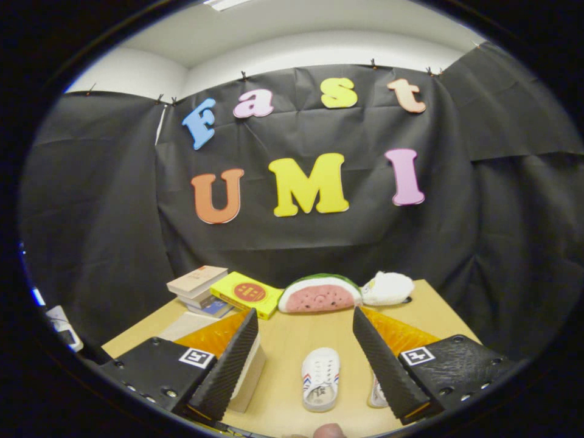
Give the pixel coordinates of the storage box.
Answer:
[250, 374]

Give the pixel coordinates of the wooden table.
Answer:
[292, 340]

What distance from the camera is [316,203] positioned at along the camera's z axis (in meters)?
0.896

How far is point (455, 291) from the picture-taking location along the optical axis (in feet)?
2.280

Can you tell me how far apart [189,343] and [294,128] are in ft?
3.346

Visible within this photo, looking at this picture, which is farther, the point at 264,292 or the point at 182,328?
the point at 264,292

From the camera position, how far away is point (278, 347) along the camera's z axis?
1.430 feet

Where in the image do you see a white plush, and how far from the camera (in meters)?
(388, 288), 0.556 meters

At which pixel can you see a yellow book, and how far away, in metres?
[247, 294], 0.672 metres

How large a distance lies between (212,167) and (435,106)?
4.381 feet

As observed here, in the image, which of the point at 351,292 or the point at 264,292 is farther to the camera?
the point at 264,292

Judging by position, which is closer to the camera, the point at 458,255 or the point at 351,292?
the point at 351,292

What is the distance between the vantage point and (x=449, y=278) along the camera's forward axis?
2.359 feet

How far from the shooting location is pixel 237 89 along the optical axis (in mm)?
966

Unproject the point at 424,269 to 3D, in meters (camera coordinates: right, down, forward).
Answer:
(0.645, 0.286, 0.770)

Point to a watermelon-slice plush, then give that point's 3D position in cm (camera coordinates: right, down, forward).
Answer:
(320, 294), at (8.9, 28.5, 60.2)

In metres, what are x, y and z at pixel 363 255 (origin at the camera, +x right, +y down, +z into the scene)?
(0.327, 0.192, 0.850)

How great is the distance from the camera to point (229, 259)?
3.285ft

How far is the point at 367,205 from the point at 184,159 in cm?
113.4

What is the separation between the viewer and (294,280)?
3.049 ft

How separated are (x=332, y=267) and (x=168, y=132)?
1477 mm

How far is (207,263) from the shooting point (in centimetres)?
102.8

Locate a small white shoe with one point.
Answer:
(320, 378)
